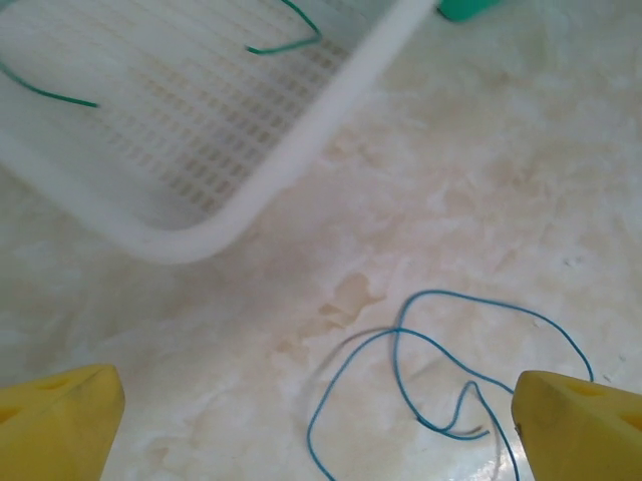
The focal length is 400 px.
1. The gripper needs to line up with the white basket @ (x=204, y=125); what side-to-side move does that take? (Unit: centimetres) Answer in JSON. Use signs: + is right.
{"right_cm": -8.2}
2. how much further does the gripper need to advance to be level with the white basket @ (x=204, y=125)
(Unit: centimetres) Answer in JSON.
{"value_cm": 22.3}
